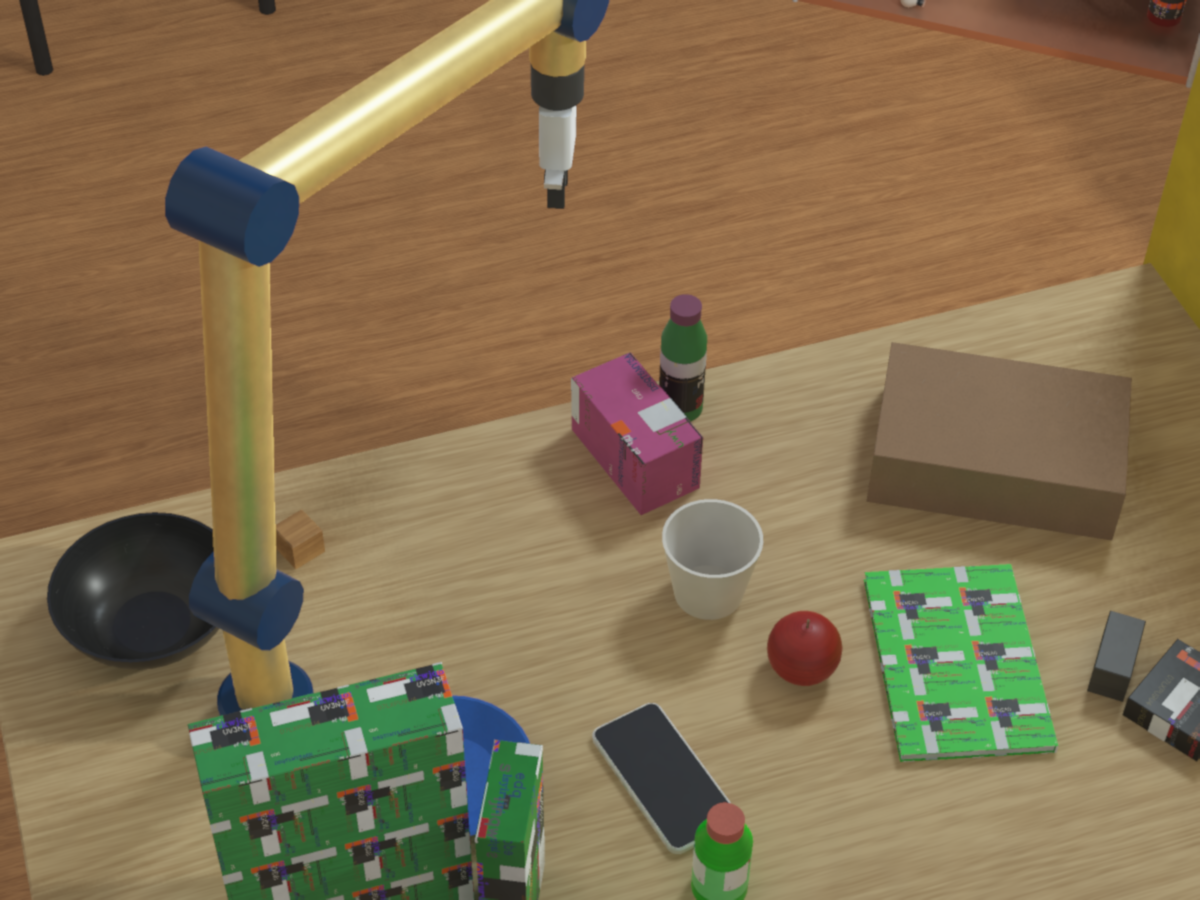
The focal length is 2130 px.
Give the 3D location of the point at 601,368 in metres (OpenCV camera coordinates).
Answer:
(0.001, -0.079, 2.050)

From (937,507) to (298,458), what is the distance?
1.132 meters

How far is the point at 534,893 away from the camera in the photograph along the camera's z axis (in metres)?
1.709

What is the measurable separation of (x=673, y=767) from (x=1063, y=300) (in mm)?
721

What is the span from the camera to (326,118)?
154.8 cm

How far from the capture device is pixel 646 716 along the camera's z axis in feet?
6.114

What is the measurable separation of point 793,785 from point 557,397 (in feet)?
3.993

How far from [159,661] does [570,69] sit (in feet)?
2.045

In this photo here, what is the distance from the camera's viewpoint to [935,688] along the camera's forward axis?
188.2 centimetres

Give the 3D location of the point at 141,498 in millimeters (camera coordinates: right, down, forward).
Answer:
(-612, 65, 2839)

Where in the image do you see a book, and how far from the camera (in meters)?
(958,663), 1.901 meters

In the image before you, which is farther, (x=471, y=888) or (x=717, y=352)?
(x=717, y=352)

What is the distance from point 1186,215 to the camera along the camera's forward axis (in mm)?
2169

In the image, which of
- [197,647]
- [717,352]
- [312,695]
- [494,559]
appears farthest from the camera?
[717,352]

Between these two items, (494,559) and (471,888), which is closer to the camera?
(471,888)

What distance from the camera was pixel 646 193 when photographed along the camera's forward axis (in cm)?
325.2

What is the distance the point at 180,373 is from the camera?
2992mm

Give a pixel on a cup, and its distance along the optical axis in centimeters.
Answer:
(711, 552), 197.2 centimeters

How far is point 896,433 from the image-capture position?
79.00 inches
